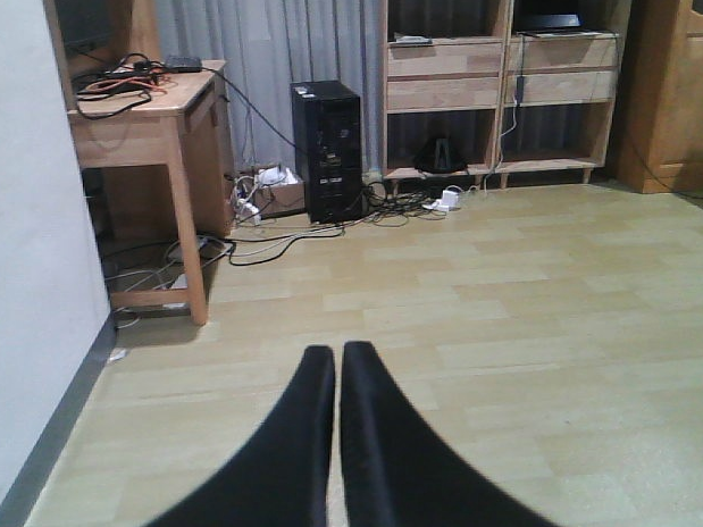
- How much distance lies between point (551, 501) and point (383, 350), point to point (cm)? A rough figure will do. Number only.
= 64
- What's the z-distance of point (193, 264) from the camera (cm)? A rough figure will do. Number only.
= 177
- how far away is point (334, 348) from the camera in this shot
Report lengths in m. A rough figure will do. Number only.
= 1.72
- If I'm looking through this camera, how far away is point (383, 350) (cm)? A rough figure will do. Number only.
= 172
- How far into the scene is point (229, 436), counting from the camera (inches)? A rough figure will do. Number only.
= 56
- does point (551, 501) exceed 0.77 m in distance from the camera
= yes
